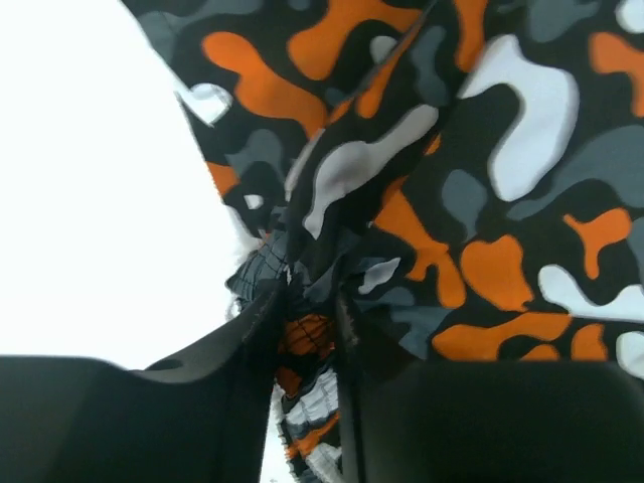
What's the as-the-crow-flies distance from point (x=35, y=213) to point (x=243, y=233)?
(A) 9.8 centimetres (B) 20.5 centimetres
(A)
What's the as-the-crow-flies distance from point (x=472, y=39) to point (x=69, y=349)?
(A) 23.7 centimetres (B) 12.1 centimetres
(A)
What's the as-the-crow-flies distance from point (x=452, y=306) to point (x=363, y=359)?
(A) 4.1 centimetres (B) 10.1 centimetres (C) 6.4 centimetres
(B)
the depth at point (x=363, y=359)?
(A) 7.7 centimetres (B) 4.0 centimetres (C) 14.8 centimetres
(A)
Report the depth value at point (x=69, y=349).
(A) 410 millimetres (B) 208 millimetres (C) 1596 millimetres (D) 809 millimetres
(B)
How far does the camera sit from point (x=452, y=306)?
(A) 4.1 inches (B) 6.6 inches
(B)
